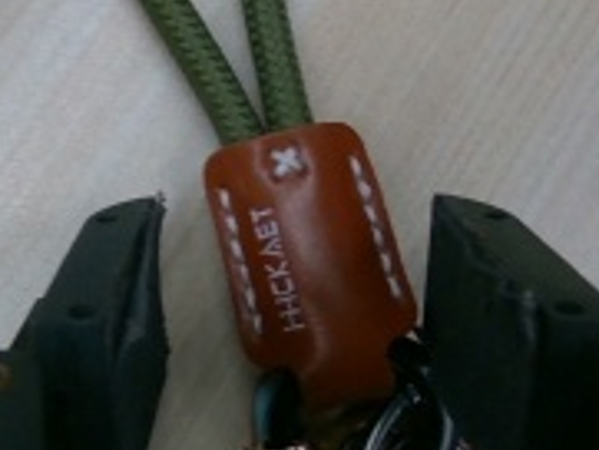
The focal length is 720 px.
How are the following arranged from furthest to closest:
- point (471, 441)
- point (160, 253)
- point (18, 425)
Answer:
point (160, 253) > point (471, 441) > point (18, 425)

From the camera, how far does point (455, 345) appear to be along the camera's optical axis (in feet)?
0.29

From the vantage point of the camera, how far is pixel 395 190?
0.12 meters

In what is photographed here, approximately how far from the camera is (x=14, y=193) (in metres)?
0.11

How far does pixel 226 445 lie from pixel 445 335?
40 millimetres

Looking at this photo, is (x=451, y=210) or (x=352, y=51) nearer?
(x=451, y=210)

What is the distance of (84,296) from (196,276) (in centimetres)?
4.5

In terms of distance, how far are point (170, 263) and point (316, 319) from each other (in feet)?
0.09

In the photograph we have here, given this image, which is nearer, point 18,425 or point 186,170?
point 18,425

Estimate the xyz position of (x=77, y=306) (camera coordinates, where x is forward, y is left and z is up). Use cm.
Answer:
(7.0, 2.2, -0.8)

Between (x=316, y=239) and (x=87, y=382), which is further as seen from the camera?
(x=316, y=239)

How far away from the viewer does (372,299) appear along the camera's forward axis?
0.10 metres

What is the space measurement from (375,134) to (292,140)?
22mm

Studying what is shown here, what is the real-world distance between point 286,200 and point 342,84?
28 mm

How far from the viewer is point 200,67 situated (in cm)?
11.2

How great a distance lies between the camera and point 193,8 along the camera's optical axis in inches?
4.46

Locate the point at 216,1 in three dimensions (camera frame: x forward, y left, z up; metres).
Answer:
(0.118, 0.014, 0.037)

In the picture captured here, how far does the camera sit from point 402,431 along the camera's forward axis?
4.18 inches

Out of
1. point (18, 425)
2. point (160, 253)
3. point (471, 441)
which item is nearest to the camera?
point (18, 425)

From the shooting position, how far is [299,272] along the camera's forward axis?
103 millimetres

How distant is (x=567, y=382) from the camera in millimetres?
70

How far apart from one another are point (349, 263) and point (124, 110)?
0.04 m

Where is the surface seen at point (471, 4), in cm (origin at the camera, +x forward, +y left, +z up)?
(12.5, -2.9, 3.8)
